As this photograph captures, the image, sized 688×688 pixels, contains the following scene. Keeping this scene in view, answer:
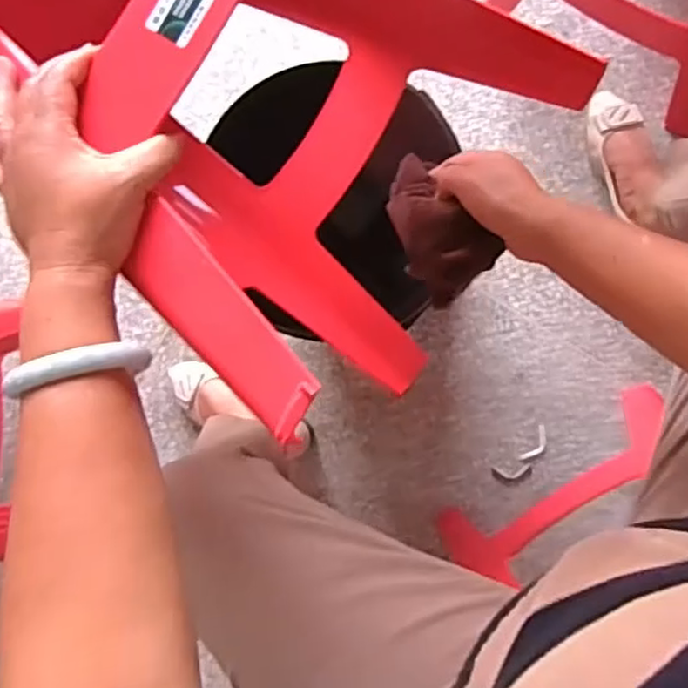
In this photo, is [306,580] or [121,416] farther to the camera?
[306,580]

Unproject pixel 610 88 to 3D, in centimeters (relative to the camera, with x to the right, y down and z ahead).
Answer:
(40.5, -39.0, 98.7)

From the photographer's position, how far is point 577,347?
3.340 feet

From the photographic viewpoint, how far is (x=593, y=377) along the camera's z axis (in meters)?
1.019

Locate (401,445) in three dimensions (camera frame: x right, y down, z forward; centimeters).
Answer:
(8.8, 14.6, 106.0)

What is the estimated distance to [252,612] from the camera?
0.562 meters

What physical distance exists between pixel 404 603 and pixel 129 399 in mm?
298

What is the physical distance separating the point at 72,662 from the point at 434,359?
2.573 ft

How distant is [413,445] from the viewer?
41.50 inches

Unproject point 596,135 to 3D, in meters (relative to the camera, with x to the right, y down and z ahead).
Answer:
(0.368, -0.305, 0.951)

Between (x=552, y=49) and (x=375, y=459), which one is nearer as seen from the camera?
(x=552, y=49)

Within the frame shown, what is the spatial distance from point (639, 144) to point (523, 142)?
166mm

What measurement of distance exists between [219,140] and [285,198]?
0.351 feet

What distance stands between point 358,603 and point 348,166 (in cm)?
41.2

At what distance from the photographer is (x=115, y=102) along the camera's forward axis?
0.395 metres

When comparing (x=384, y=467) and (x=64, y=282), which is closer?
(x=64, y=282)

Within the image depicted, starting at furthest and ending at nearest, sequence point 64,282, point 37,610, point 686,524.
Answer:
point 686,524, point 64,282, point 37,610

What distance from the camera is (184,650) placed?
1.103 ft

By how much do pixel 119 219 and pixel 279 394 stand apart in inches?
5.14

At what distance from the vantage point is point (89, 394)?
356mm

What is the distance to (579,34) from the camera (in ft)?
3.195

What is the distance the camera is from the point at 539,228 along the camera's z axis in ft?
1.548

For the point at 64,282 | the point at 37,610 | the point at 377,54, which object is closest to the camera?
the point at 37,610
